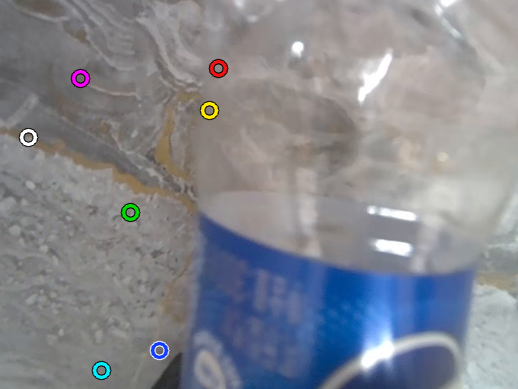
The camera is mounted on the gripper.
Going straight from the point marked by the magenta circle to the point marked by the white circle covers 1 inch.
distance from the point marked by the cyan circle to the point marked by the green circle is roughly 2 inches
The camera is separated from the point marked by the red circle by 4 inches.
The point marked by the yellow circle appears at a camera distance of 4 inches.
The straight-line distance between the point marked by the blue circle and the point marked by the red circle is 3 inches.
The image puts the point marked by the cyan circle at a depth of 4 inches.
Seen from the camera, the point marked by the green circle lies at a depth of 4 inches.
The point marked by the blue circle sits 4 inches from the camera.
